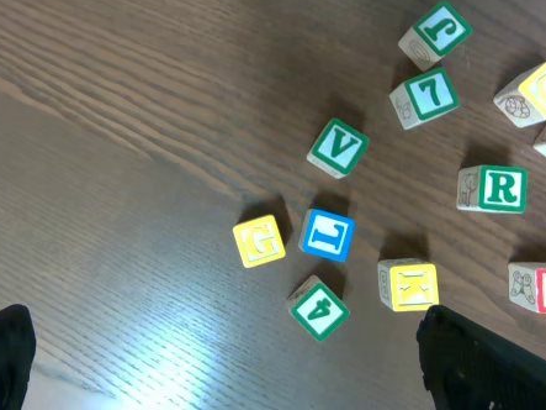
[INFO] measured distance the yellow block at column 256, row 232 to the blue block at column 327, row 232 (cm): 4.7
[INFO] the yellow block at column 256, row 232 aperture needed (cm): 3.0
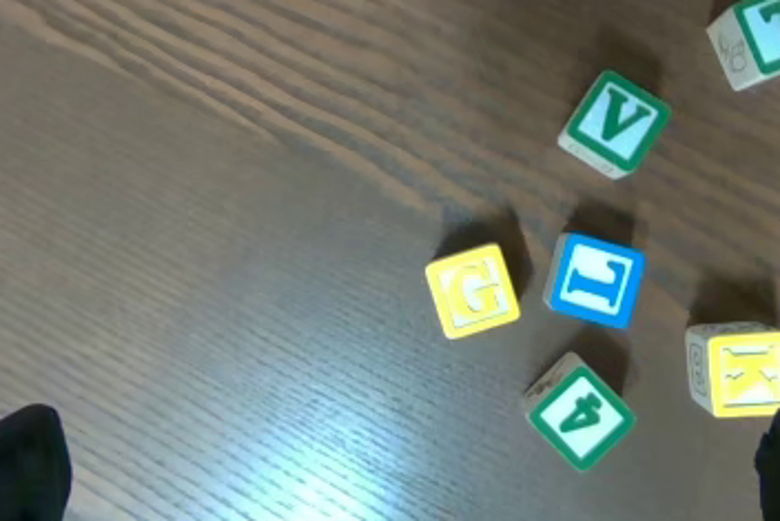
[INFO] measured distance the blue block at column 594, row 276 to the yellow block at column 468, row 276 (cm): 4.7
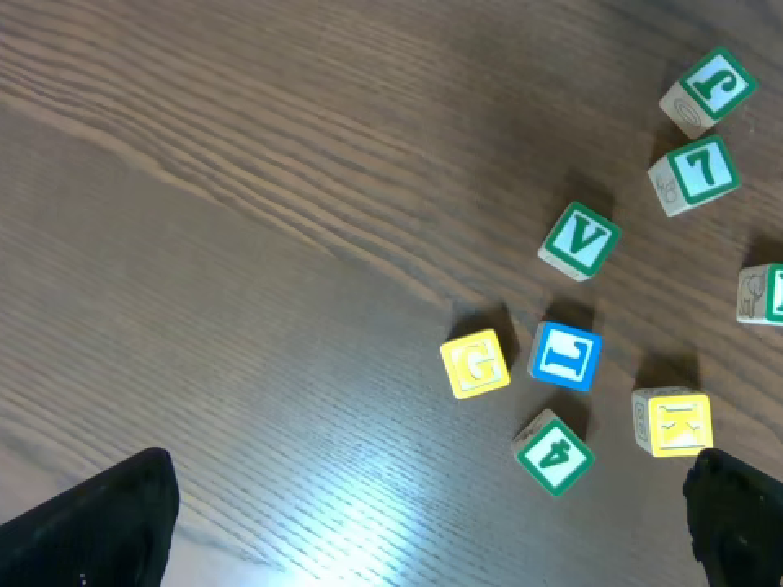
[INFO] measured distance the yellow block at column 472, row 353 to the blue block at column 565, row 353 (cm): 4.7
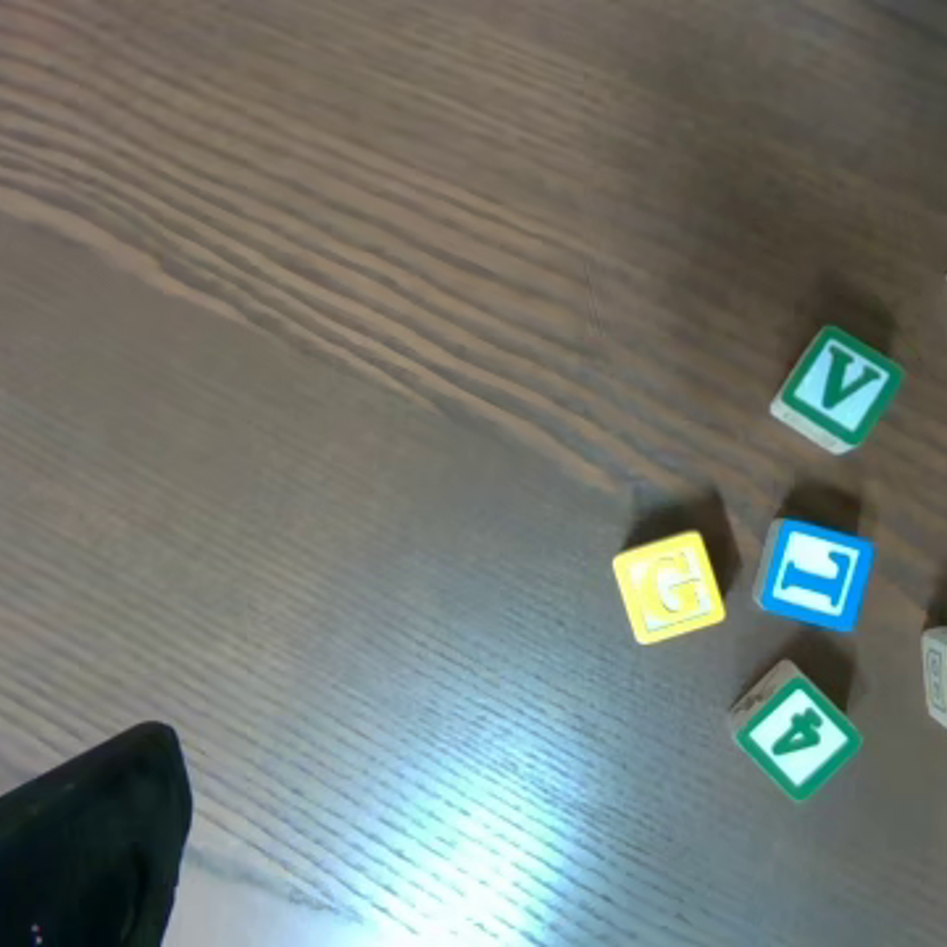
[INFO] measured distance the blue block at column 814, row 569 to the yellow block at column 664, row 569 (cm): 4.7
